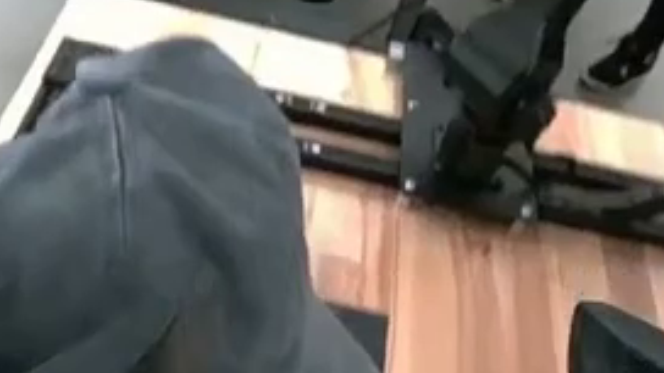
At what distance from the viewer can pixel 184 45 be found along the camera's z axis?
0.922ft

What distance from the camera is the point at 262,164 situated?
270 mm

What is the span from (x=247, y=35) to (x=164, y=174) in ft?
1.979

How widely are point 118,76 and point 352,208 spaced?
464 millimetres

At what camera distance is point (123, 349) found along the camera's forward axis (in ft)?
0.286

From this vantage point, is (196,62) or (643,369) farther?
(196,62)

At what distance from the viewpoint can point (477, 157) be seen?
2.281 feet

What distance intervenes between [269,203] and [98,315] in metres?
0.075

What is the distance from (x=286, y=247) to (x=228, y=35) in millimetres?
567

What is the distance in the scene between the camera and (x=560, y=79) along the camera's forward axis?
240.8 cm

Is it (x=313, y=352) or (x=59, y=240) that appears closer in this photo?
(x=59, y=240)

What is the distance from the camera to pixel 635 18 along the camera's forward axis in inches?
108.56

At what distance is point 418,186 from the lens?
706 mm

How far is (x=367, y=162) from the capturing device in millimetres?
722

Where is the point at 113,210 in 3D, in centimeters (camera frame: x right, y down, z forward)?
(-6.0, 0.7, 21.6)

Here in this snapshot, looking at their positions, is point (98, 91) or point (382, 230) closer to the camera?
point (98, 91)

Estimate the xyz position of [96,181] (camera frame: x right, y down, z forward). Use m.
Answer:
(-0.065, -0.001, 0.216)

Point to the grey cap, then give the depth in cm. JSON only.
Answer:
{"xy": [142, 257], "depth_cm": 22.2}
